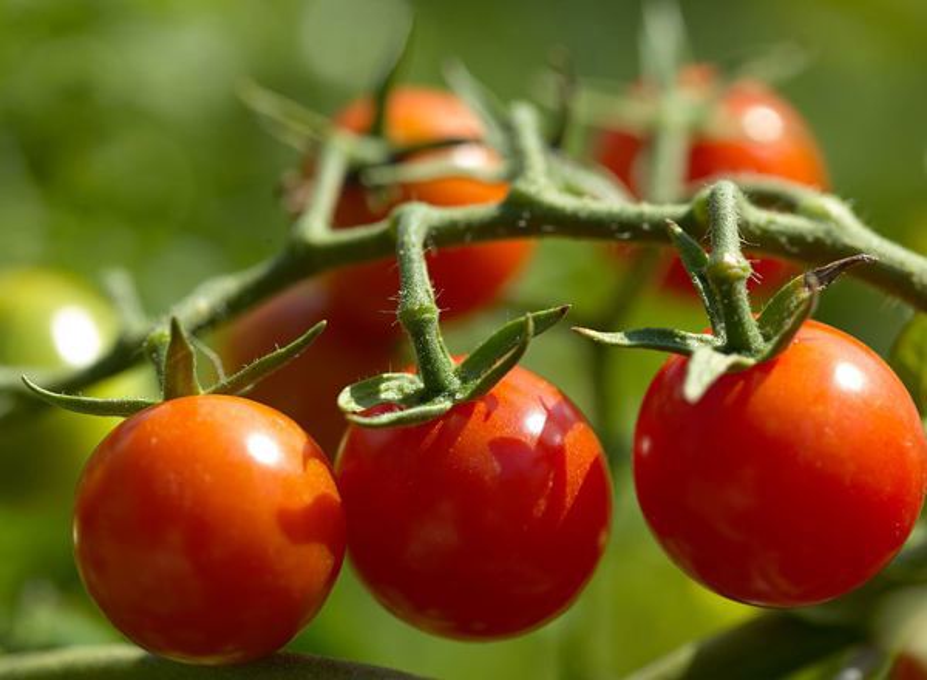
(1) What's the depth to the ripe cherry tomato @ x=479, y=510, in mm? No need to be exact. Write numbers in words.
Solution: Two hundred thirty-one millimetres.
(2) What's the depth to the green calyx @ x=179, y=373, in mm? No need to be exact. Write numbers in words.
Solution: Two hundred thirty-eight millimetres.
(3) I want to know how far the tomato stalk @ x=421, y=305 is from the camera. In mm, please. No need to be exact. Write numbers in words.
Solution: Two hundred thirty-seven millimetres.
